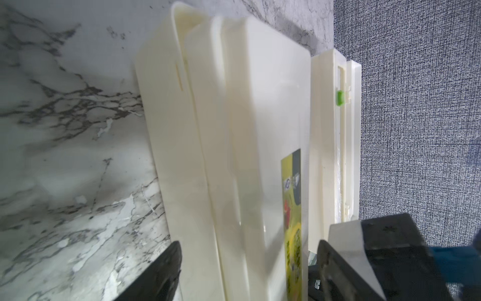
Compute the distance along the gripper's forward axis from the finger tips to the yellow label. [inches] -> 1.2
How far to the left or right of where the gripper is pointing is the yellow label, in inches? Use signs: + is right. -> 1.1
Seen from my wrist camera, is the yellow label above or below my line, and how far, in inches? Count down as positive. -> -1.4
